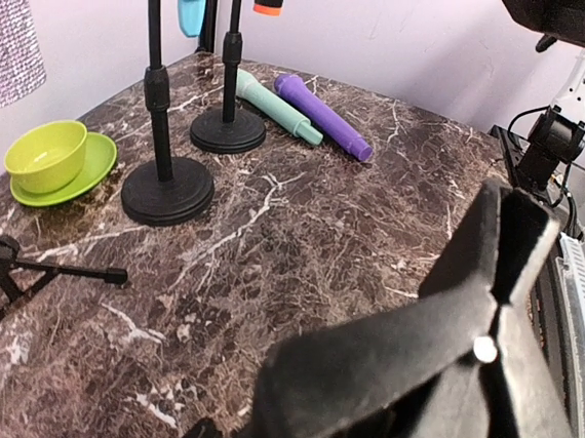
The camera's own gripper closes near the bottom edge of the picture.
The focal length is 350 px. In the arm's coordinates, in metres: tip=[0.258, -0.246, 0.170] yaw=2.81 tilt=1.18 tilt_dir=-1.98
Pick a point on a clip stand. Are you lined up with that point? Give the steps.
Clip stand: pixel (227, 130)
Where the gripper would land if it went straight down: (328, 434)
Error right in the picture ≈ -0.104 m
Error up in the picture ≈ 0.396 m
Picture right, in the arm's axes = (cos(yaw), sin(yaw)) = (cos(2.81), sin(2.81)) = (-0.946, 0.326)
Picture up, in the arm's axes = (-sin(yaw), cos(yaw)) = (-0.326, -0.946)
Move = error right × picture right + error up × picture up = -0.104 × (-0.946, 0.326) + 0.396 × (-0.326, -0.946) = (-0.031, -0.409) m
Goal = tip + move = (0.258, -0.246) + (-0.031, -0.409) = (0.227, -0.655) m
Distance to move = √((-0.031)² + (-0.409)²) = 0.410 m
Lined up (within 0.02 m)? 0.410 ≥ 0.02, so no
